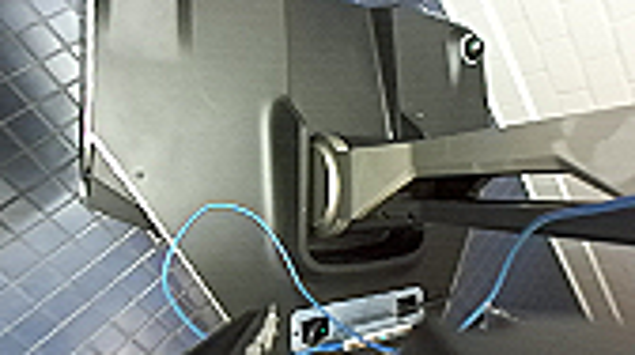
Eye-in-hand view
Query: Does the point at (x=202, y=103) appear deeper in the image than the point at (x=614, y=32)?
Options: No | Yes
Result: No
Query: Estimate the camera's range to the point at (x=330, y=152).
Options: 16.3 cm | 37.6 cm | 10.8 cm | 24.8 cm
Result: 37.6 cm
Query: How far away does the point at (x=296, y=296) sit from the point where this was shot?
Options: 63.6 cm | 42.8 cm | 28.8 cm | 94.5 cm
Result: 42.8 cm
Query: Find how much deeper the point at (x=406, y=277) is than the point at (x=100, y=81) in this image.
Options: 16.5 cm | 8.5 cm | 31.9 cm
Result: 16.5 cm
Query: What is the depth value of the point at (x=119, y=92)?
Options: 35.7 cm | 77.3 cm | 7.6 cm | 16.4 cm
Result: 35.7 cm
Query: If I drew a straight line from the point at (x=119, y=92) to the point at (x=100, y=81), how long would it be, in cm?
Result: 2.0 cm
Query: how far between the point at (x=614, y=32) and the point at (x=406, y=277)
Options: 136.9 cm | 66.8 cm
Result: 66.8 cm
